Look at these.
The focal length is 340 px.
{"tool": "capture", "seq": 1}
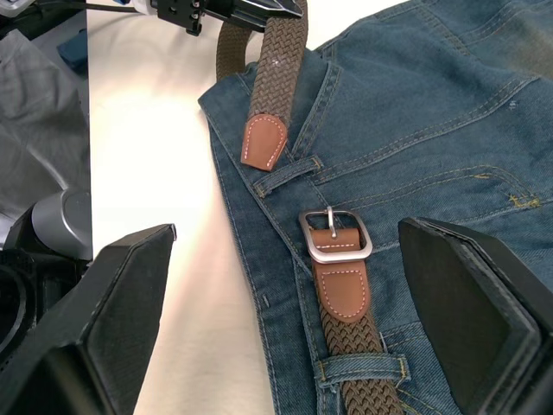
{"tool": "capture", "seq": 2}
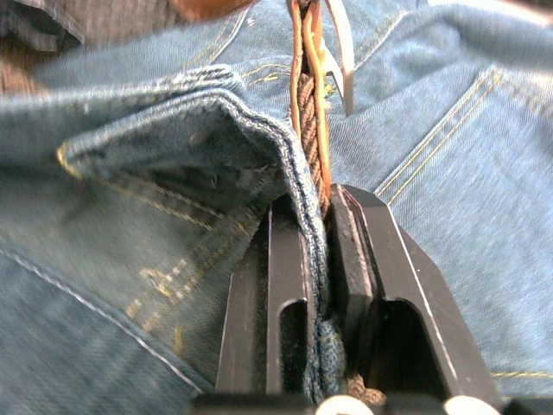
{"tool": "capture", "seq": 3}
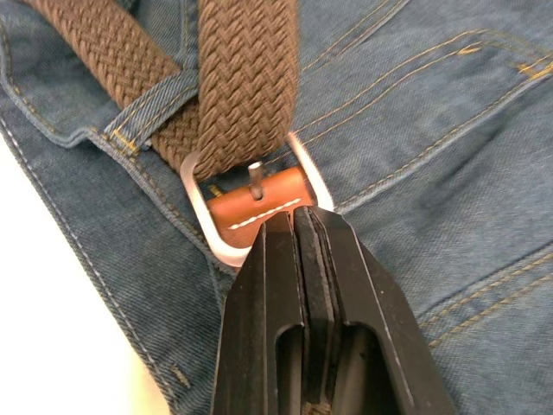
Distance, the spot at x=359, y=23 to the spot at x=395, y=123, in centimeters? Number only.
5.4
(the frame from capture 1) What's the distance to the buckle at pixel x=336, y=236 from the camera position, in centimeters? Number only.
21.0
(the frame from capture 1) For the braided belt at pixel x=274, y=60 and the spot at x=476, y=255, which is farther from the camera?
braided belt at pixel x=274, y=60
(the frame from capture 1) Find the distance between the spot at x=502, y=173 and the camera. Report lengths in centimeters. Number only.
22.8
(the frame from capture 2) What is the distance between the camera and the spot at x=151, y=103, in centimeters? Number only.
7.6
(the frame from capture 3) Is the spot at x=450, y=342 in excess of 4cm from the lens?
yes
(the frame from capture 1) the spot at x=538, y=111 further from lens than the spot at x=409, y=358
yes
